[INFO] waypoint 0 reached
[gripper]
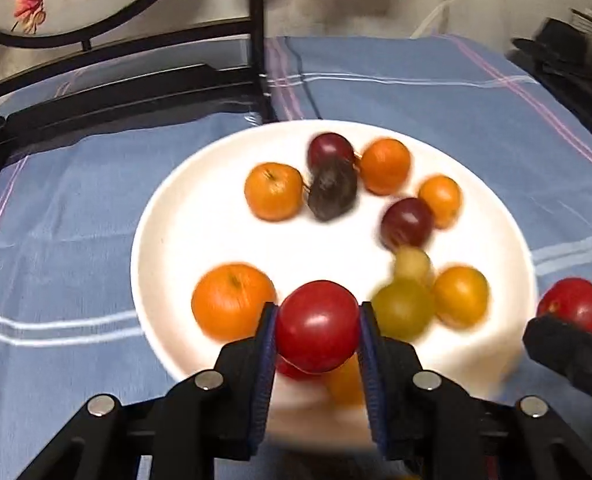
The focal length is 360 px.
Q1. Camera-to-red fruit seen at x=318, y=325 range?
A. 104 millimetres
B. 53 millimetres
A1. A

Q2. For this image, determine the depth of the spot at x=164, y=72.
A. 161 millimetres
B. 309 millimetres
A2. B

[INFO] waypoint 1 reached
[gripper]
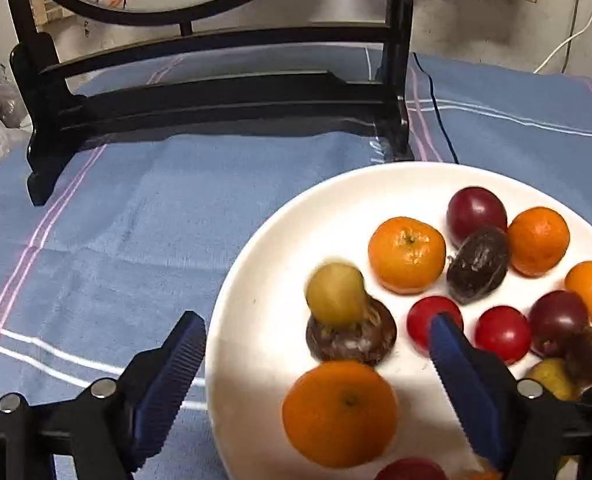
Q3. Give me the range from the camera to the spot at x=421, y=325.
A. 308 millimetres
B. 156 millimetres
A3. B

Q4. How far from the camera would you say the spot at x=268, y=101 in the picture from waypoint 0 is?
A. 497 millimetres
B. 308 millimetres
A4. B

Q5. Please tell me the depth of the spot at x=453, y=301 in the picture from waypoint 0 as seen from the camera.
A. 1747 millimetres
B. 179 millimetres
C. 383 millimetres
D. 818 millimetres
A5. B

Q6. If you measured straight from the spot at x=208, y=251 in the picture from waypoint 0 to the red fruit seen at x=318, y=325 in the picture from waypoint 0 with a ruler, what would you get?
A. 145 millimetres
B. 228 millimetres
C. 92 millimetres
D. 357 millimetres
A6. A

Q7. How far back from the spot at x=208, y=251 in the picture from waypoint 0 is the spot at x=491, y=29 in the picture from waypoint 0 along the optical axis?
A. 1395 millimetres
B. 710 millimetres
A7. B

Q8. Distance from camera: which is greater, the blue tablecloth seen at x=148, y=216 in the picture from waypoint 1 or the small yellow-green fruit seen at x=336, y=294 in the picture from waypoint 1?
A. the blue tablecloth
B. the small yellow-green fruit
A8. A

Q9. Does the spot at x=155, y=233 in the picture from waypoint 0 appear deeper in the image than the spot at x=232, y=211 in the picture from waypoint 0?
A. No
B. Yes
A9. A

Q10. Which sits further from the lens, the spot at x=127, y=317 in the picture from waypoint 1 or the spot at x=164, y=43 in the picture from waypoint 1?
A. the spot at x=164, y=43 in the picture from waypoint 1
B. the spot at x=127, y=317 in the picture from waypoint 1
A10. A

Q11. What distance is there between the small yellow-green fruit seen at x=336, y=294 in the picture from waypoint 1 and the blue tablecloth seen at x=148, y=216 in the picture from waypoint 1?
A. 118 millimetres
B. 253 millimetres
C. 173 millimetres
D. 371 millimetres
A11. C

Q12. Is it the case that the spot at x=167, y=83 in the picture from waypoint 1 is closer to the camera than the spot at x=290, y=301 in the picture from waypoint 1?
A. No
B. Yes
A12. A

